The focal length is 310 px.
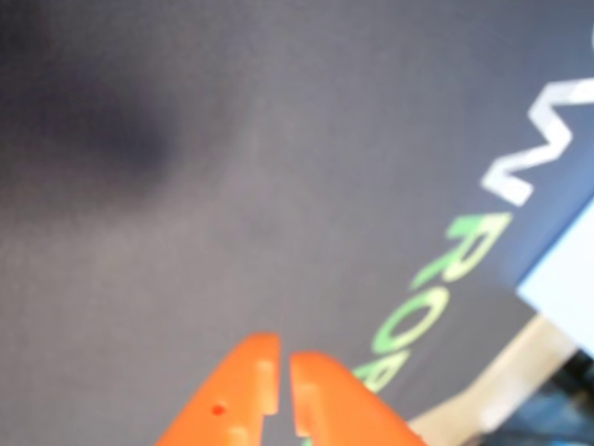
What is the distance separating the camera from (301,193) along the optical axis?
0.175m

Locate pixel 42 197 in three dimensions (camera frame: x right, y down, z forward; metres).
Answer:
(-0.096, -0.010, 0.107)

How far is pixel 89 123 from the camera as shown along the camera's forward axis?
0.103 m

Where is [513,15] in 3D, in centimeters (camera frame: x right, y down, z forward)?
(12.4, -11.9, 18.6)

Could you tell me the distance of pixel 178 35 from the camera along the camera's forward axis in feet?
0.343

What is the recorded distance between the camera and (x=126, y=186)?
12.1 centimetres

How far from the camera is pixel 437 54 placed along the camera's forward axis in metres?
0.172

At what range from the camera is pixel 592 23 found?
9.08 inches

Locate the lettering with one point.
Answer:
[501, 173]

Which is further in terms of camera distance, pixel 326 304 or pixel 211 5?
pixel 326 304

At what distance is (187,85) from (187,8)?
0.081 ft

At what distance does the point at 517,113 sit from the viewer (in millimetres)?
244

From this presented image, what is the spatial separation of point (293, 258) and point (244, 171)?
0.251ft

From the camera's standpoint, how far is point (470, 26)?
0.570 feet

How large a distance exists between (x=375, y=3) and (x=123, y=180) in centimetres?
13.3

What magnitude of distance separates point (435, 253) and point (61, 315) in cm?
29.1

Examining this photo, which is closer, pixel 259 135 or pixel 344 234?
pixel 259 135

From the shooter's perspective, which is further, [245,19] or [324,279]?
[324,279]
